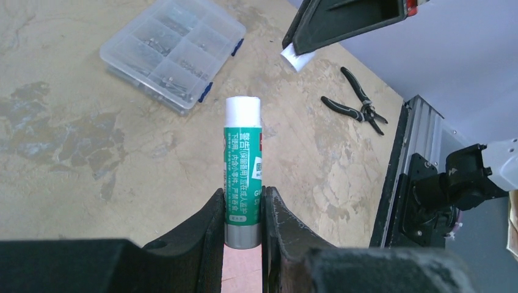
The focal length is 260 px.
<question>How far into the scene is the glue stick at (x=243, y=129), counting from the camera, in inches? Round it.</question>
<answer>Looks like 5 inches.</answer>
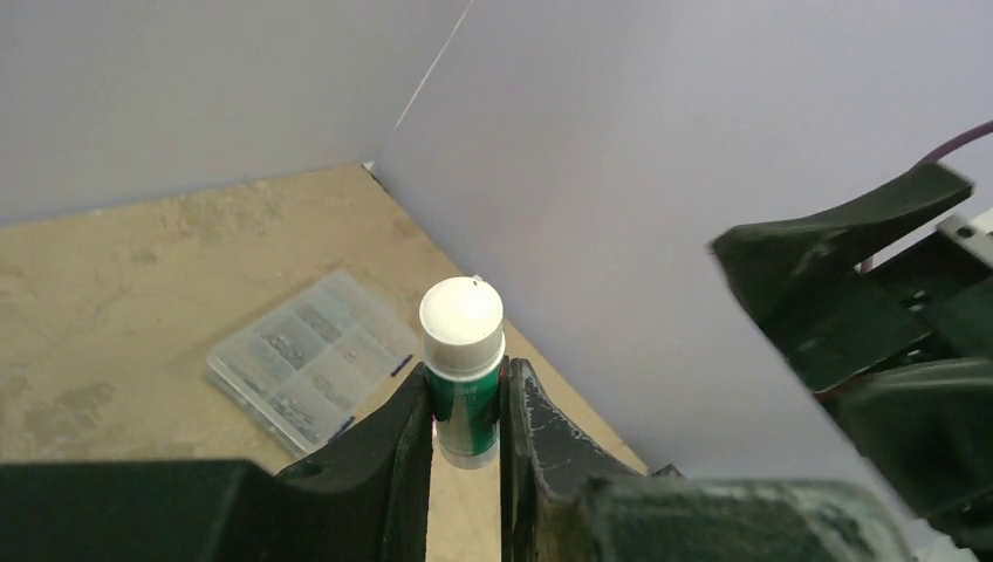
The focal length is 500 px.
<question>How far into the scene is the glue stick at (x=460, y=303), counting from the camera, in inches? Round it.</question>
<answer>Looks like 4 inches.</answer>
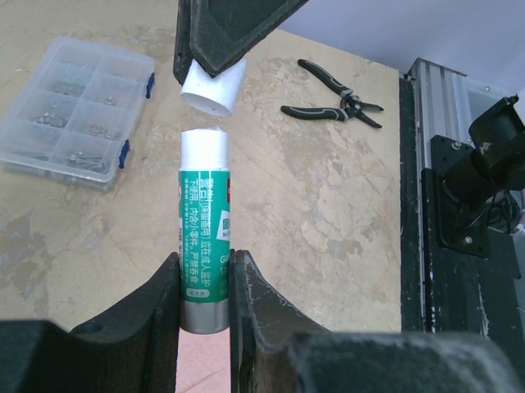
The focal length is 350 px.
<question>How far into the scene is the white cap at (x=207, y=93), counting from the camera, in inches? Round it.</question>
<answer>Looks like 5 inches.</answer>
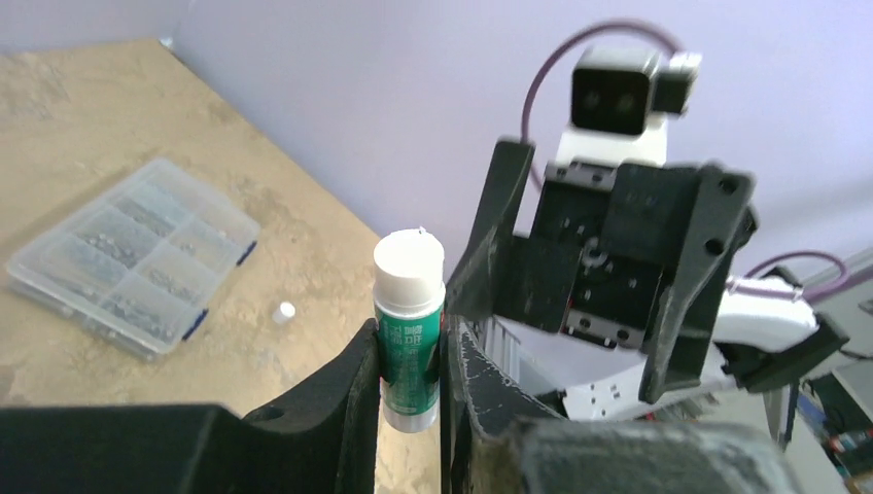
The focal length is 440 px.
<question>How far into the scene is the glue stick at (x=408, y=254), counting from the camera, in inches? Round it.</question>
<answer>Looks like 4 inches.</answer>
